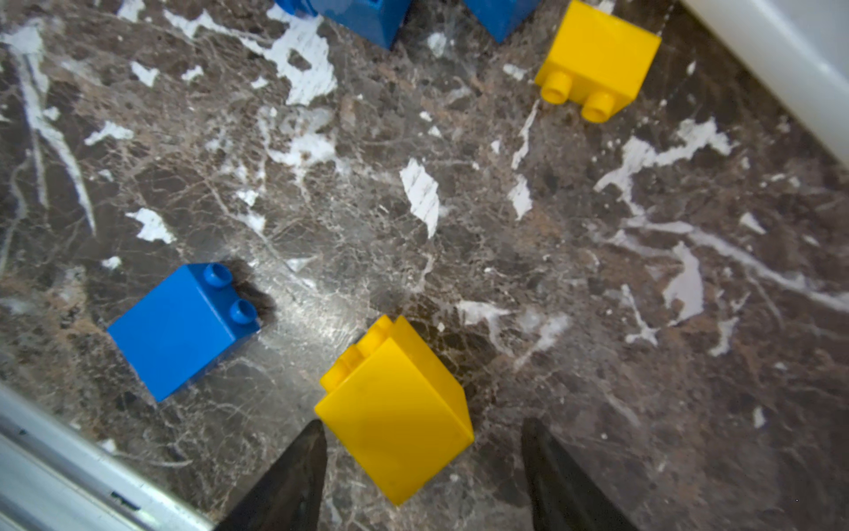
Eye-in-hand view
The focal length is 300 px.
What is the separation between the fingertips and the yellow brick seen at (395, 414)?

about 13 millimetres

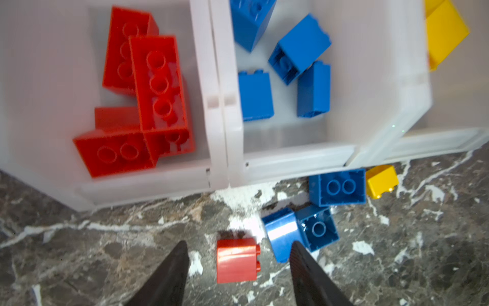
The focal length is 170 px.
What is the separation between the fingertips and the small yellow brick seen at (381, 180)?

about 170 millimetres

